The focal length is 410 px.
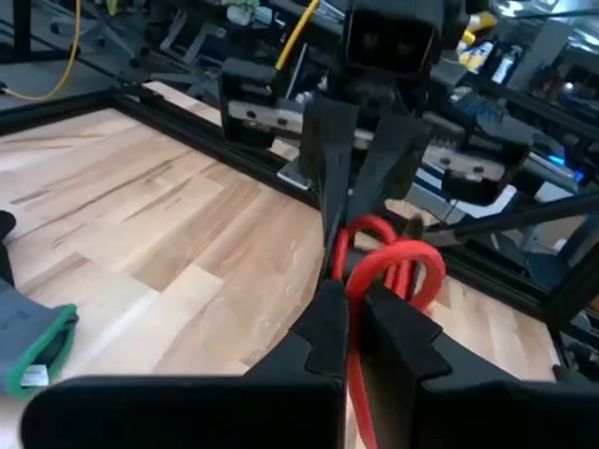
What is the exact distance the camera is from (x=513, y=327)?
0.536 m

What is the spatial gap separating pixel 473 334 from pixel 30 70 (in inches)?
117.79

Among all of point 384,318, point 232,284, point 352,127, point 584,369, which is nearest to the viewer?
point 384,318

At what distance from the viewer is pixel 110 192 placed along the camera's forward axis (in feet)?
1.511

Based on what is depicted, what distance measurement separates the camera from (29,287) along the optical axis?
0.323 metres

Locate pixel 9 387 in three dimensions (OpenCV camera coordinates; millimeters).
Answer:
(-170, 95, 236)

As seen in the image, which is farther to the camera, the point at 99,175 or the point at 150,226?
the point at 99,175

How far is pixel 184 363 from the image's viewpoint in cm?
31.7

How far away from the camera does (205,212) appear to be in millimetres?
496

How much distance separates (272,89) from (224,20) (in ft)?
5.869

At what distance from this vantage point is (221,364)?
328 millimetres

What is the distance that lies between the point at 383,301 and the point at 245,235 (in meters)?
0.408

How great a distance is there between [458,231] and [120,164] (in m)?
0.456

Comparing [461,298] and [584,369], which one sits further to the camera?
[584,369]

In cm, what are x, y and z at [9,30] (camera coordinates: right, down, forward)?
(-196.8, -131.7, 275.7)

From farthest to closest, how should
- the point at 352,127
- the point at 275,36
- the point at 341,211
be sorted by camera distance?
the point at 275,36
the point at 352,127
the point at 341,211

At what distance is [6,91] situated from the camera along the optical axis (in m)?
2.194

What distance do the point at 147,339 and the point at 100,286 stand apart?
69mm

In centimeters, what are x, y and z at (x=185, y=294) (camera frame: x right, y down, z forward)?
(-10.6, 6.5, 37.6)

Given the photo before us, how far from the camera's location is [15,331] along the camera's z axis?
10.20 inches

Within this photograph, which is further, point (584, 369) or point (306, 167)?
point (584, 369)

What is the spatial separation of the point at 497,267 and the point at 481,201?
40.7 cm

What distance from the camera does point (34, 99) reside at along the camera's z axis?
2.243m
